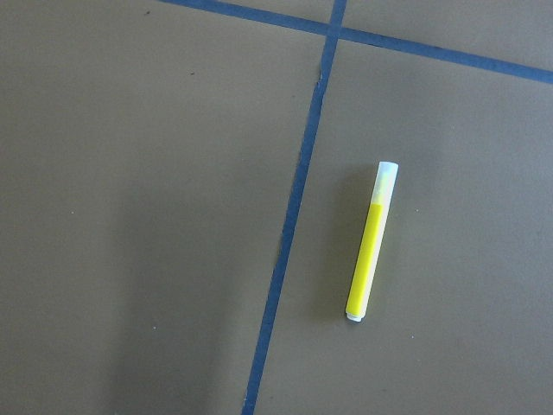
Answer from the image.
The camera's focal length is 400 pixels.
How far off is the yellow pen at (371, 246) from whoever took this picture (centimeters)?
32.7 centimeters
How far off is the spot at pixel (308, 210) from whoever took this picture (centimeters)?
33.9 centimeters
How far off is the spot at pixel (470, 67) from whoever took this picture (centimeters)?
33.5 centimeters
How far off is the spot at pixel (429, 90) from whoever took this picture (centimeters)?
33.6 centimeters
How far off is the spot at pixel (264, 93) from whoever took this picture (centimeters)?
34.0 centimeters
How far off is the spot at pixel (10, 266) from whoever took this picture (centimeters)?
34.5 centimeters
